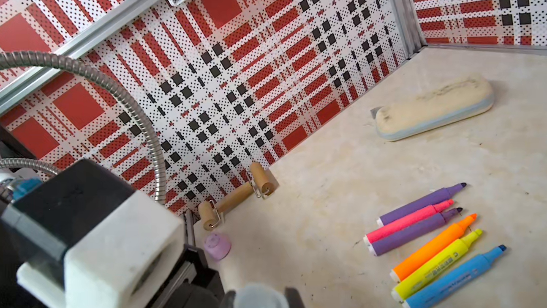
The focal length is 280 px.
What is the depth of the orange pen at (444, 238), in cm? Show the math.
Physical span ≈ 12.4 cm
Edges: (392, 278), (476, 215)
Apparent span = sqrt((476 - 392)^2 + (278 - 215)^2) = 105 px
Depth = focal length * physical span / apparent span = 280 * 12.4 / 105 = 33.1 cm
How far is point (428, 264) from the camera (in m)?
0.325
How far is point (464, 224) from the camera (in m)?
0.340
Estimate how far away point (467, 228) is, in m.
0.341
